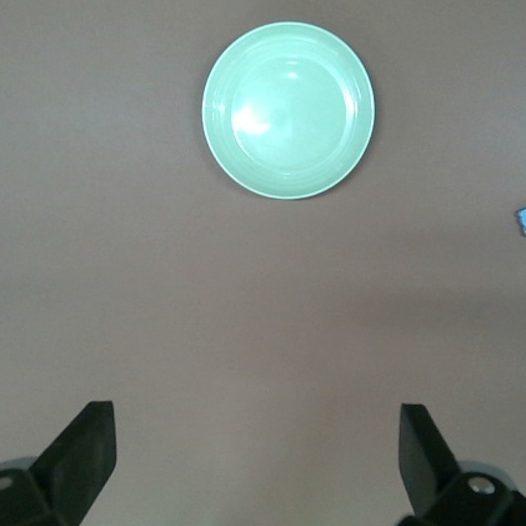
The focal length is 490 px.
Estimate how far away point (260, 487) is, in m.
0.661
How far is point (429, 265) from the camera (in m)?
0.603
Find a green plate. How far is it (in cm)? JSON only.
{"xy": [287, 95], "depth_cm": 57.6}
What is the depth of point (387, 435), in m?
0.640
